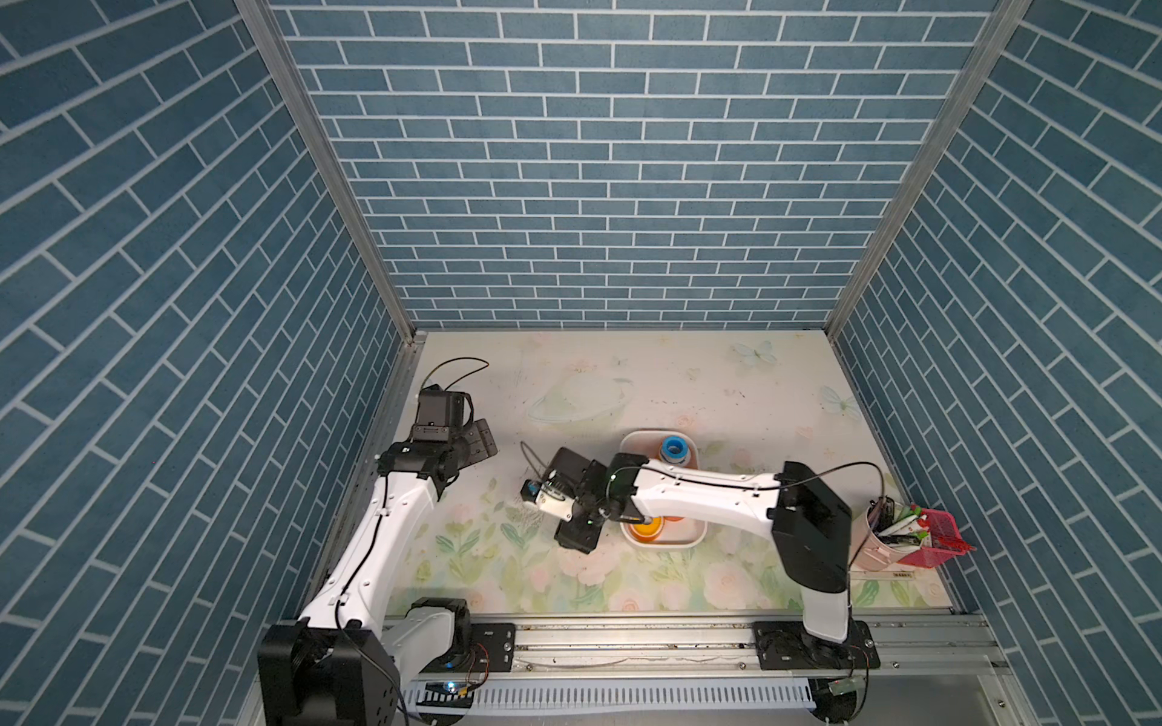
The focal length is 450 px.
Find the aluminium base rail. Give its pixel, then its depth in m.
(617, 648), 0.766 m
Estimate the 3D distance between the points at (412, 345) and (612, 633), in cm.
88.7
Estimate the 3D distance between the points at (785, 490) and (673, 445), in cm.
42.0
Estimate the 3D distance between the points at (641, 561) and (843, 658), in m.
0.346
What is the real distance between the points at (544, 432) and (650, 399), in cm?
26.8
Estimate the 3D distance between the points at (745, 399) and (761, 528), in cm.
64.5
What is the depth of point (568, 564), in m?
0.848
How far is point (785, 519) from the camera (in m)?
0.465
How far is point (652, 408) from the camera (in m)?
1.079
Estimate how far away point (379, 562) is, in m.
0.451
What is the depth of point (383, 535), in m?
0.473
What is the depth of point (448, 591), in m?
0.814
